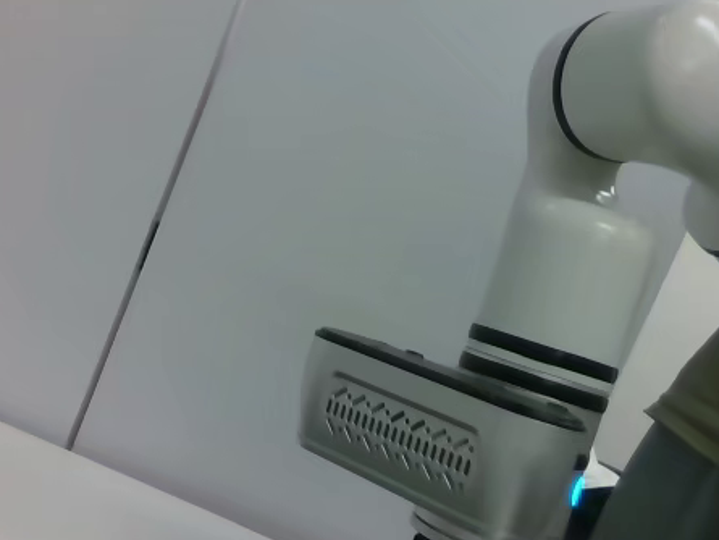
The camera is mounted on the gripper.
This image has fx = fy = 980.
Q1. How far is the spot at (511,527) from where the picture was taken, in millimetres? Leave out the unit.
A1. 387

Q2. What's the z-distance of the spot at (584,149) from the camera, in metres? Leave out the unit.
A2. 0.429

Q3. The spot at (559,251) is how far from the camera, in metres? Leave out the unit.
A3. 0.424

